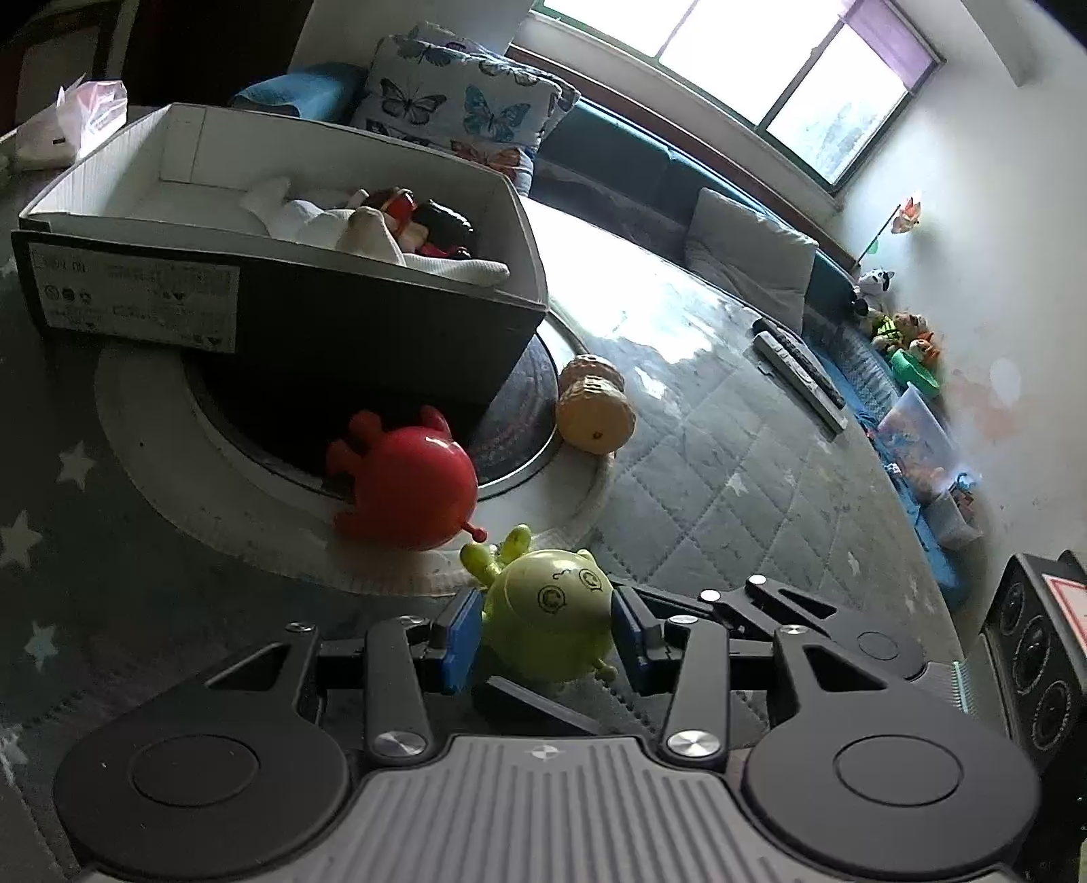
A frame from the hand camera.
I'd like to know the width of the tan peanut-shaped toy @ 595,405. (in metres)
0.042 m
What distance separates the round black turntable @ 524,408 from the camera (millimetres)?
295 mm
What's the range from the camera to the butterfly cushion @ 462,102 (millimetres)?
1184 mm
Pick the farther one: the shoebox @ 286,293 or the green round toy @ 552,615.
the shoebox
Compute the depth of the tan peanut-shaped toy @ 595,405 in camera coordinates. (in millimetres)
271 mm
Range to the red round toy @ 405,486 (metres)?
0.178 m
